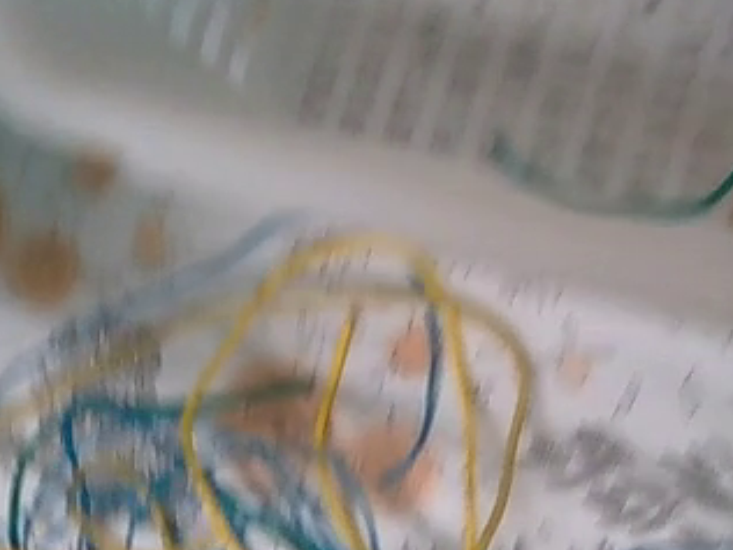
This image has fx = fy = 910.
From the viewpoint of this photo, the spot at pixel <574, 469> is 0.26 meters away.
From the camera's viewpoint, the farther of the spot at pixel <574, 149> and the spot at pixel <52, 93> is the spot at pixel <574, 149>.
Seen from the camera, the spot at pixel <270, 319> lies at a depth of 0.30 meters.
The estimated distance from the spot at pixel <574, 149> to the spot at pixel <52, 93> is 0.15 meters.
